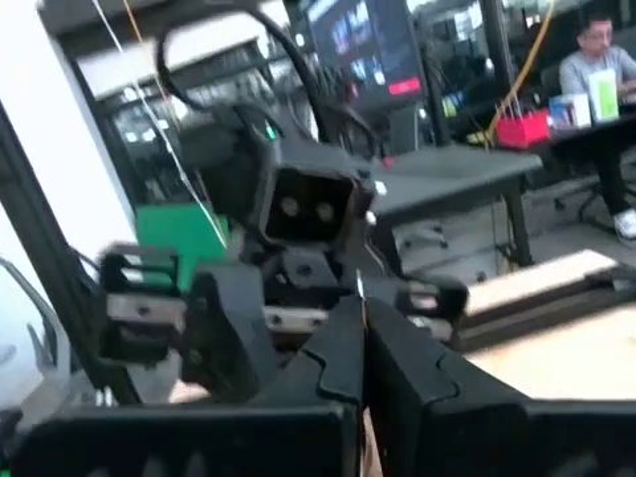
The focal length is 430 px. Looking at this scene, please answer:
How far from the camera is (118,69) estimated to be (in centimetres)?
314.5

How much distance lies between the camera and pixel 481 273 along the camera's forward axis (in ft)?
8.749

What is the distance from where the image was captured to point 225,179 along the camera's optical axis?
26.3 centimetres

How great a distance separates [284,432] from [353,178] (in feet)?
0.620

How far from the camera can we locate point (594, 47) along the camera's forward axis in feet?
7.295

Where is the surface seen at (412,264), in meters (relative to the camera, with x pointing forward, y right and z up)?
(3.123, 0.692, -0.189)

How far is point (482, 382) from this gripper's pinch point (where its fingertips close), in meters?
0.047

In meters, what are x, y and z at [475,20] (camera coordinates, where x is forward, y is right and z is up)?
(3.443, 1.276, 1.771)

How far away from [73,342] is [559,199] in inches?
147.18

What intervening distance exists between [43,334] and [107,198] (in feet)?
3.890

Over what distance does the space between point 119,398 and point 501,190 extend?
2.631 ft

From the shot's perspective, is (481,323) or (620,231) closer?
(481,323)

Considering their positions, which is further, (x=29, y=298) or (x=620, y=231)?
(x=620, y=231)

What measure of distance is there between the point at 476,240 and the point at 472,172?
236.1 cm

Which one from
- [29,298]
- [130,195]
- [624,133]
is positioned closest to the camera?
[29,298]

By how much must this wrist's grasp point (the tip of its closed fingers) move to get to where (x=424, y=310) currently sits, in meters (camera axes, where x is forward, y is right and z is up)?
(0.124, 0.045, -0.021)

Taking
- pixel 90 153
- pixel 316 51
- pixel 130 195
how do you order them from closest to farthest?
pixel 316 51 < pixel 90 153 < pixel 130 195

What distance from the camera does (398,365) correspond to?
7.1cm

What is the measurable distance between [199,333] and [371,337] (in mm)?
121

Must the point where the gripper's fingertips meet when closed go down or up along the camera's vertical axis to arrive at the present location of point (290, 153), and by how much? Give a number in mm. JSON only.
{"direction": "up", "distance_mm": 62}

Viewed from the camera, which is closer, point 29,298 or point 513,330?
point 513,330

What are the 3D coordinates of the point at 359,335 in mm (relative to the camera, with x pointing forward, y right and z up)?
(81, 8, -18)

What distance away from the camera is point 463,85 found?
3626mm

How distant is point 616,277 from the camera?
0.603m

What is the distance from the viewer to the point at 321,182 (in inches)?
8.45

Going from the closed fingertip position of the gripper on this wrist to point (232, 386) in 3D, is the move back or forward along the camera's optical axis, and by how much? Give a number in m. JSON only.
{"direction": "forward", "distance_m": 0.056}

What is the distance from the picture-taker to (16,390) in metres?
1.960
